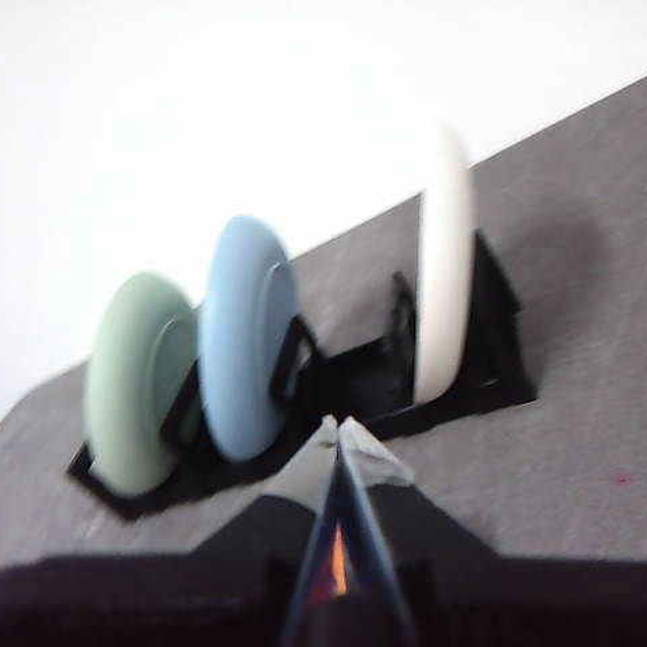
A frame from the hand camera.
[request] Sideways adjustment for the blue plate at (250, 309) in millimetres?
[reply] left: 61
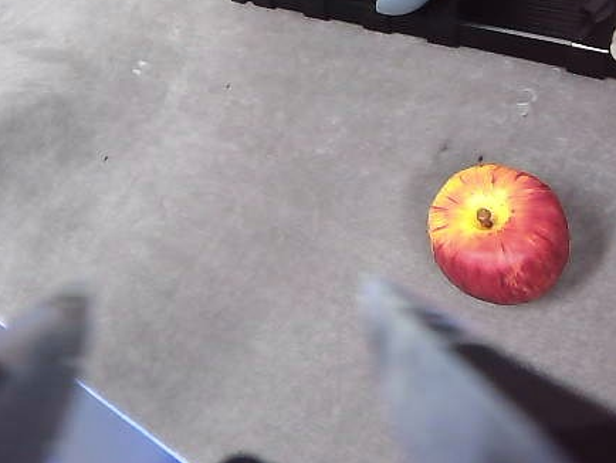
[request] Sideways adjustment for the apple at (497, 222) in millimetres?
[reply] right: 137
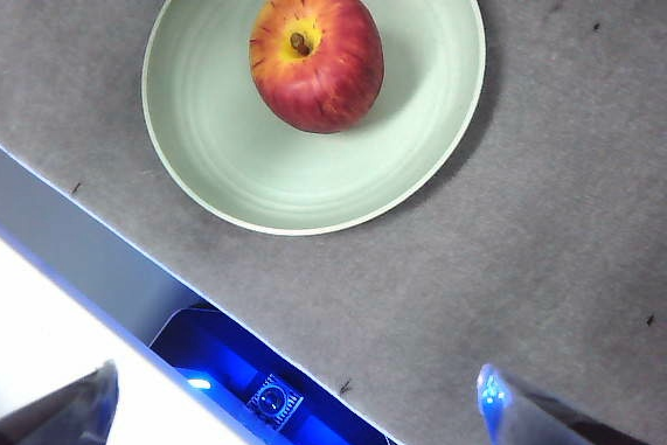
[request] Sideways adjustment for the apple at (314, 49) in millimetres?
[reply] right: 6
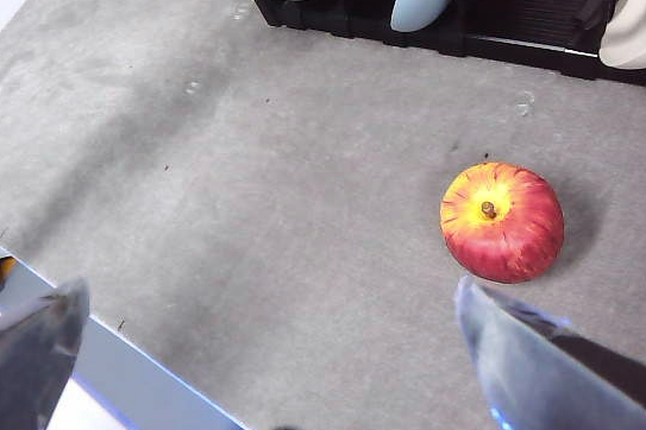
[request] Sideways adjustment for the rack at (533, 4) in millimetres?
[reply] right: 212
